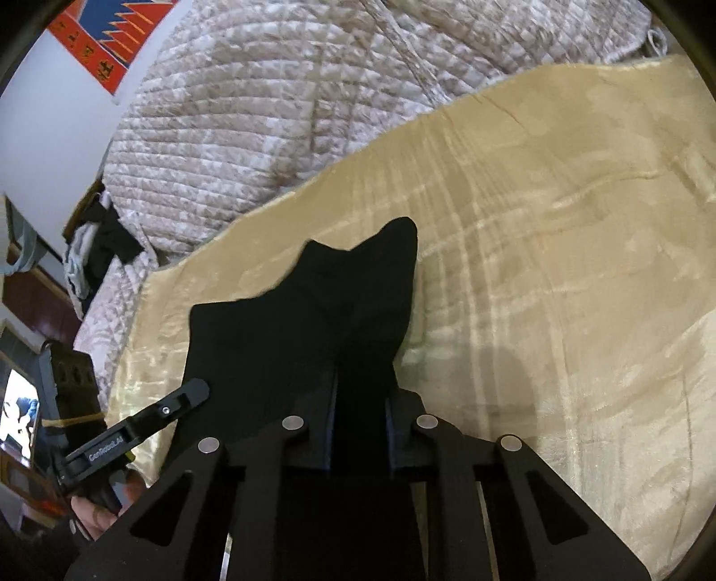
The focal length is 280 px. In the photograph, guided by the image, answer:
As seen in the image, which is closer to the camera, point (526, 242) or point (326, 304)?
point (526, 242)

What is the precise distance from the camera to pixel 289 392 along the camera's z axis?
0.167m

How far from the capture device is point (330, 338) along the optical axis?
0.586 feet

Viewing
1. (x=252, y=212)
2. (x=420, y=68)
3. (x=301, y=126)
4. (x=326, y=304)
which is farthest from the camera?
(x=252, y=212)

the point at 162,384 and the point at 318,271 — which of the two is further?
the point at 162,384

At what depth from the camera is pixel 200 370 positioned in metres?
0.201

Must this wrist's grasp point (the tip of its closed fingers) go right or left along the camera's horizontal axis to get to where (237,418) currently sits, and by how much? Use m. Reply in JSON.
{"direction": "left", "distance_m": 0.084}

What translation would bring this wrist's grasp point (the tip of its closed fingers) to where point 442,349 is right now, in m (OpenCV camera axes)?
(0.042, -0.012, 0.002)

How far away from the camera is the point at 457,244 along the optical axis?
0.160 m

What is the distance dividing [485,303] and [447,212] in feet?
0.277

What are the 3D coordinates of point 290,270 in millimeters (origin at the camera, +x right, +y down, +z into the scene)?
(-59, -26, 242)

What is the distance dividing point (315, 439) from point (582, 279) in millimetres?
132

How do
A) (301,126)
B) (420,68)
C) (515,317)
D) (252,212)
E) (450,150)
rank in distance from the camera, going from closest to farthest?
(515,317) < (450,150) < (420,68) < (301,126) < (252,212)

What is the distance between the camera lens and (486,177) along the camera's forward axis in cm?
17.4

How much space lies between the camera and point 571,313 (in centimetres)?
9.4

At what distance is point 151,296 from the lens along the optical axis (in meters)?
0.548

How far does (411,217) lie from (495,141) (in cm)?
11.1

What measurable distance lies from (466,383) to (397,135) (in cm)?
30.7

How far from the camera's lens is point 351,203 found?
271mm

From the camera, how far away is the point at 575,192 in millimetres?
121

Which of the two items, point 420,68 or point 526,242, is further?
point 420,68

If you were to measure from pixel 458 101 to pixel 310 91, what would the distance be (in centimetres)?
21.6

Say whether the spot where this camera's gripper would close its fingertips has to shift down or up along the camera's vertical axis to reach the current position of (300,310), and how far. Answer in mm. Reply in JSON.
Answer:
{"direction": "up", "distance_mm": 28}

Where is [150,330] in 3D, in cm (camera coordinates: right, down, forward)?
(-45.0, 6.9, 47.6)

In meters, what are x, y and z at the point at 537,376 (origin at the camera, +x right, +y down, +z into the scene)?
(0.075, 0.032, 0.093)

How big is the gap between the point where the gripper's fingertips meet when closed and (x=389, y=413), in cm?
4.4

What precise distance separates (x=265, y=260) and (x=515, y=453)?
12.31 inches
